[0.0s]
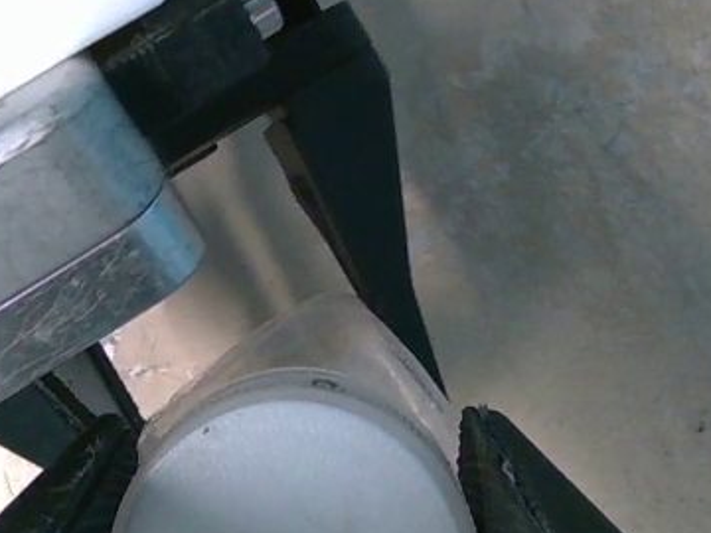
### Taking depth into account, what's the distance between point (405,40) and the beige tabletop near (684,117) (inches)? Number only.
3.6

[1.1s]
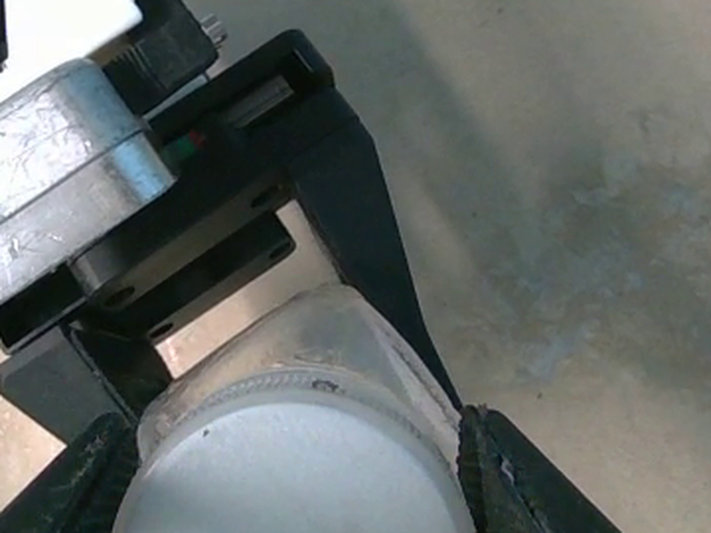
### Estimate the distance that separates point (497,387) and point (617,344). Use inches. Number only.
1.7

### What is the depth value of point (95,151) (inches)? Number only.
4.1

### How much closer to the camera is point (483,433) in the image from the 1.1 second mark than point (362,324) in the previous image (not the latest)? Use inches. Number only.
2.1

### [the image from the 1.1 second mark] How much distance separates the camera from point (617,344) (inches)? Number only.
10.5

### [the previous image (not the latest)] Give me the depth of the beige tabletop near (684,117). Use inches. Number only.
9.9

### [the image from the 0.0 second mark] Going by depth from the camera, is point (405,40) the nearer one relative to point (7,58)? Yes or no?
No.

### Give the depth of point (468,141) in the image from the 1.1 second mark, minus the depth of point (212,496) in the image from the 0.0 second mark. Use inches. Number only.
8.6

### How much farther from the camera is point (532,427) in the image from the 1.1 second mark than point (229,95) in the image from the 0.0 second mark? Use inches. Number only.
5.3

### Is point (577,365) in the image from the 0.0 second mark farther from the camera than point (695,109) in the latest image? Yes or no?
No.

